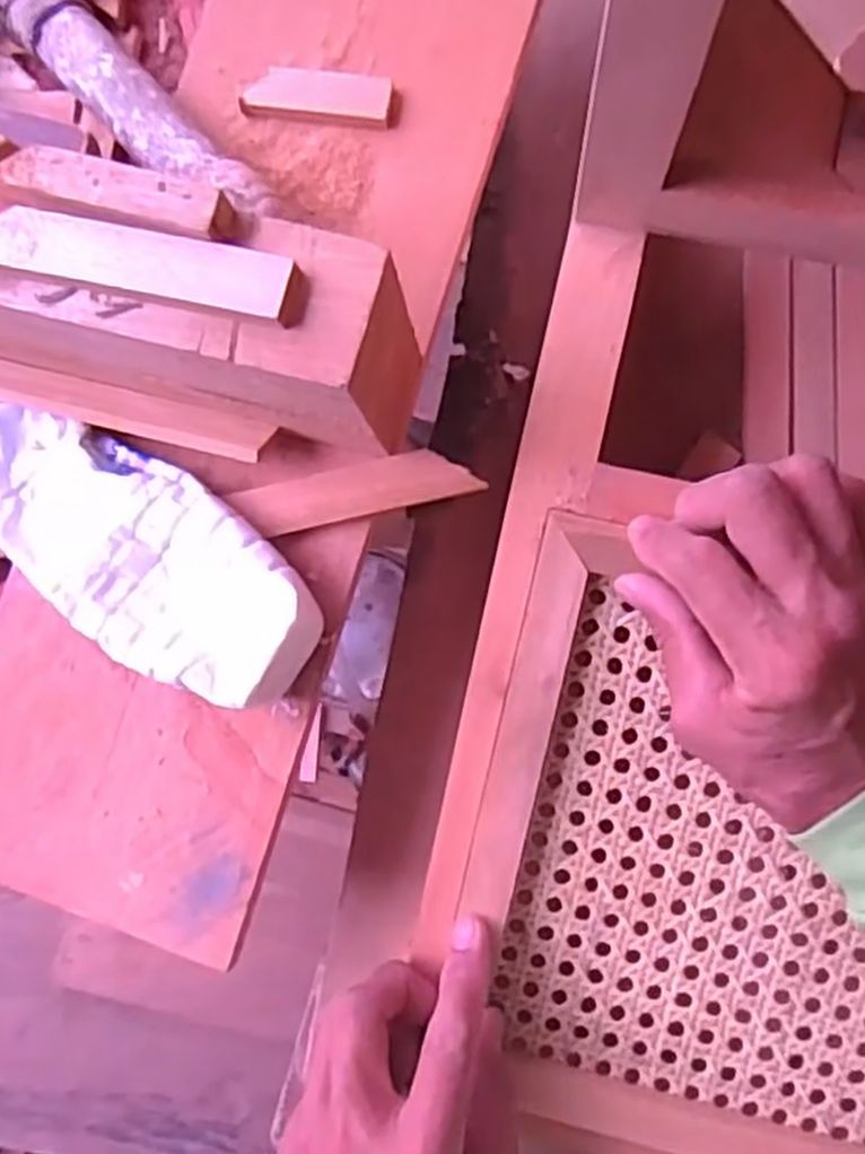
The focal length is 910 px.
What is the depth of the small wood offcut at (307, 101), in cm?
40.0
